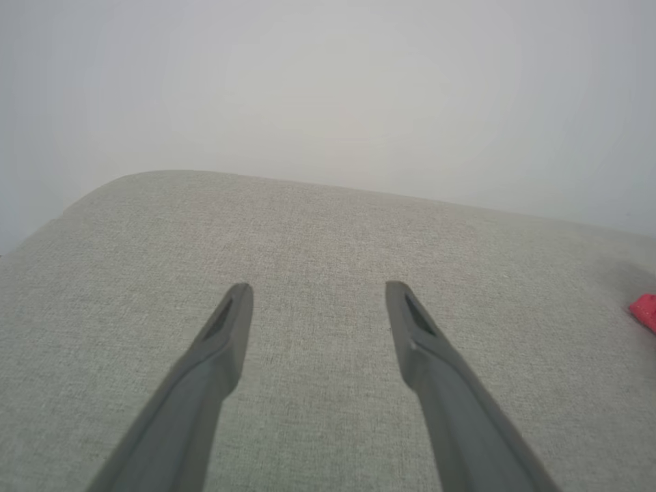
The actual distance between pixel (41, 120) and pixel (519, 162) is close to 81 cm.
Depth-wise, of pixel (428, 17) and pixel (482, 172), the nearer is pixel (428, 17).
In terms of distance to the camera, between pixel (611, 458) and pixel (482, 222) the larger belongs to pixel (482, 222).
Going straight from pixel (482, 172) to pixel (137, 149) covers 60 cm.
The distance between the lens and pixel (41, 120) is 52 cm.
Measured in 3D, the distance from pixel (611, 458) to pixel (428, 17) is 52 cm.
